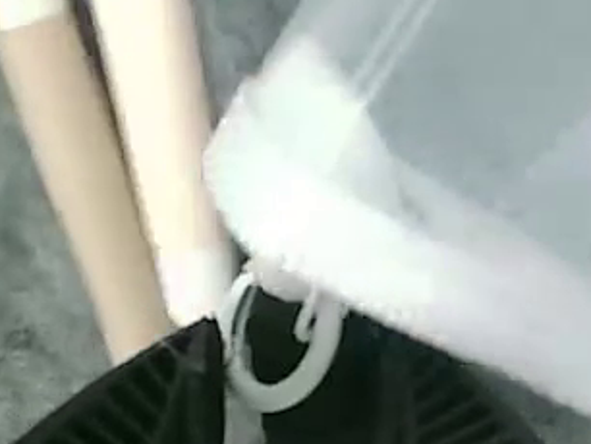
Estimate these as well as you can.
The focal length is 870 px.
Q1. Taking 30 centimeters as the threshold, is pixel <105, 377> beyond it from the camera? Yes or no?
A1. No

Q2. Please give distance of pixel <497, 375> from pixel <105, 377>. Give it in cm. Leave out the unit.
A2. 6.4

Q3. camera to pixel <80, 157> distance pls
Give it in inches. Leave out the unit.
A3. 4.7

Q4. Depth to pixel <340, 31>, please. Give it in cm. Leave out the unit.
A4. 12.0

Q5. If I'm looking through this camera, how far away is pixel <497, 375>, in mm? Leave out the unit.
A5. 141

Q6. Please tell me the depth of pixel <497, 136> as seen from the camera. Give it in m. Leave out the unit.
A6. 0.125

